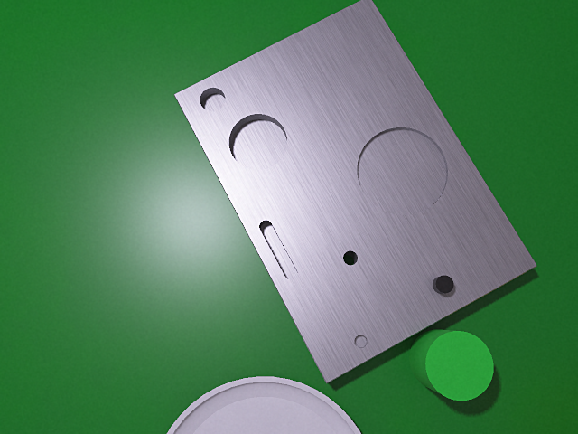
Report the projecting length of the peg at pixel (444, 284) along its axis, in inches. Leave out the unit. 0.3
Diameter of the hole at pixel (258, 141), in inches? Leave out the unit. 1.4
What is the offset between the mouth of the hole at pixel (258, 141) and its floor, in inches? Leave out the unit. 0.4
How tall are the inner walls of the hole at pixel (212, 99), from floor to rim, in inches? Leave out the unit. 0.4
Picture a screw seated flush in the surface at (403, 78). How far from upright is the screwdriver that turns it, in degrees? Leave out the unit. 0
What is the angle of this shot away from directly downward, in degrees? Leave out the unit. 11
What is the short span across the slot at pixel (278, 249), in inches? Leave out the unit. 0.3
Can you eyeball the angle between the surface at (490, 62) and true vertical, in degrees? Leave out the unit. 90
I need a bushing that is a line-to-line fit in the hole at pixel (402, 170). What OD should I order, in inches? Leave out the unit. 2.1
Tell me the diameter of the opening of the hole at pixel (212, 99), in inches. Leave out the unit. 0.6
